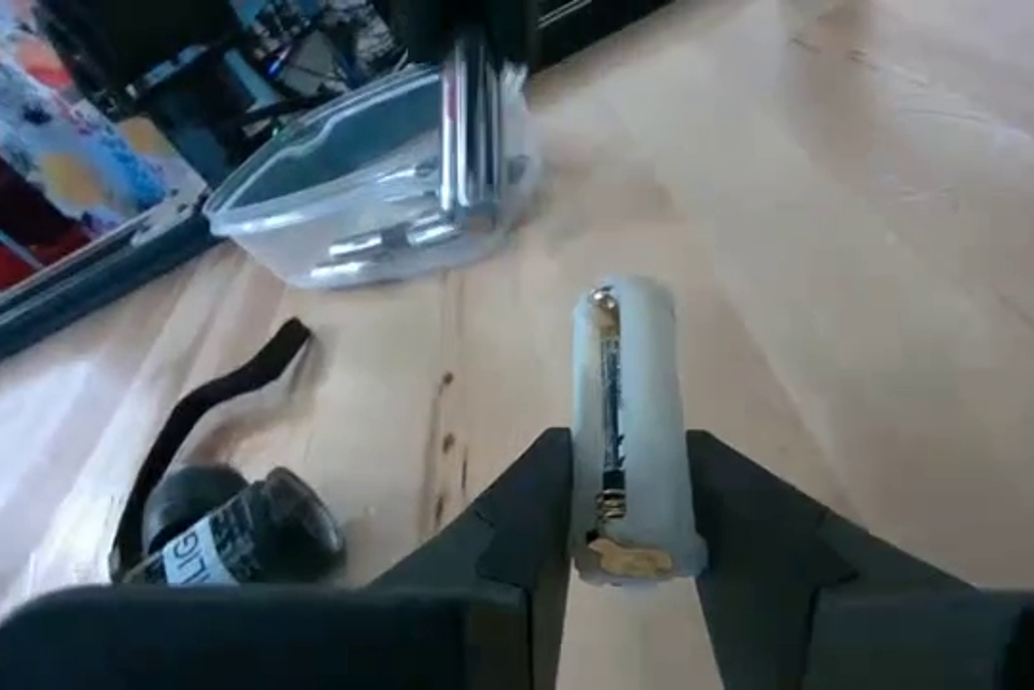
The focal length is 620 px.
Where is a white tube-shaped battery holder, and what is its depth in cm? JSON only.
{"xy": [629, 411], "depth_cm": 9.7}
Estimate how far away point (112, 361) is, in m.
0.319
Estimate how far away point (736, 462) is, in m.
0.090
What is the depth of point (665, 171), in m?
0.213
